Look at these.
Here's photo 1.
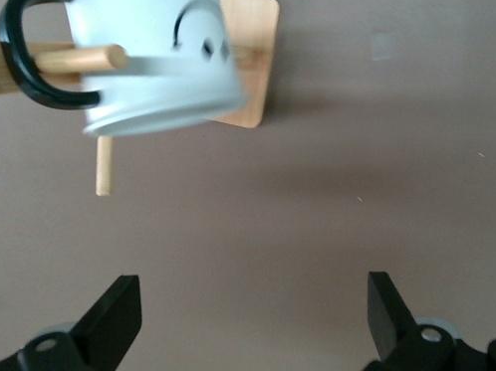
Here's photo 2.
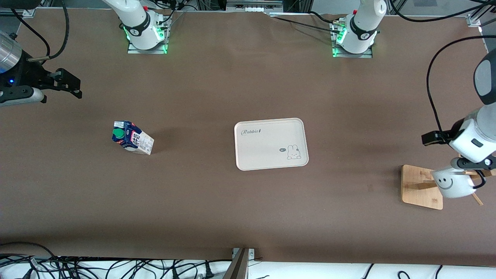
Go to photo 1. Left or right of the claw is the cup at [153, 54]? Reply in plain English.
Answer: Pretty sure it's left.
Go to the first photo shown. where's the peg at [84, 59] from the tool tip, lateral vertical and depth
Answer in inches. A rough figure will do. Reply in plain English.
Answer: Move 3 in left, 4 in up and 0 in forward.
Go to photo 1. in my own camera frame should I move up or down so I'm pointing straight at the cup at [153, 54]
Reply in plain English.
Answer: Shift up.
